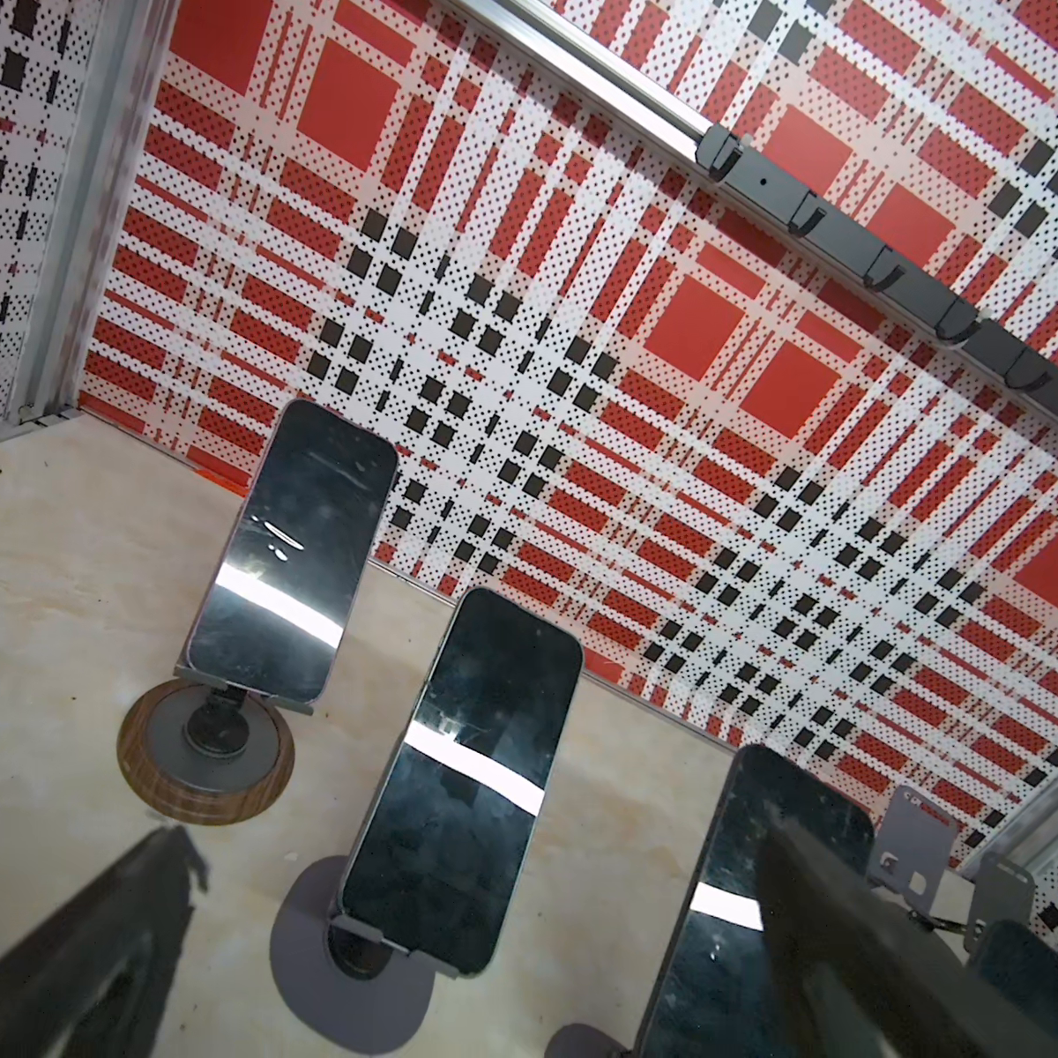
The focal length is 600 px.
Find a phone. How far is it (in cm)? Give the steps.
Location: (446, 831)
Opposite edges: (395, 752), (539, 810)
Size in the image = sqrt((539 - 395)^2 + (810 - 752)^2) = 155 px
Real size ≈ 7.1 cm
Distance = focal length * real size / size in the image = 600 * 7.1 / 155 = 27.5 cm
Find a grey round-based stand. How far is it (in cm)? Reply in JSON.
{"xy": [369, 1016], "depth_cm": 26.7}
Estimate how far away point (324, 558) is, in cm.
32.4
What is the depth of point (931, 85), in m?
0.488
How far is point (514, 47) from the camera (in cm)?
48.8
